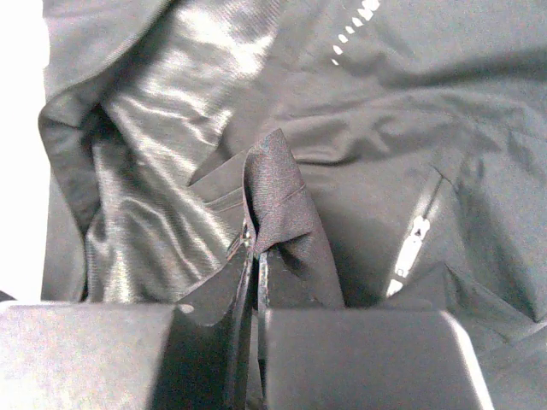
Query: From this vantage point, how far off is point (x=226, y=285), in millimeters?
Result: 92 millimeters or so.
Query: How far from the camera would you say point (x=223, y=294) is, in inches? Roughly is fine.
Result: The depth is 3 inches.
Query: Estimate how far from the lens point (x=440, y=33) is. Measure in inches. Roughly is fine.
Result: Its depth is about 9 inches.
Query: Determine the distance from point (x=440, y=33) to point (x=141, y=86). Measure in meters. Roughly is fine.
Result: It's about 0.25 meters.
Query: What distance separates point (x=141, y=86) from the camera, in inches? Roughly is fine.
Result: 12 inches.
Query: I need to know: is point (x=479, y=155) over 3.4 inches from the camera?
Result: Yes.
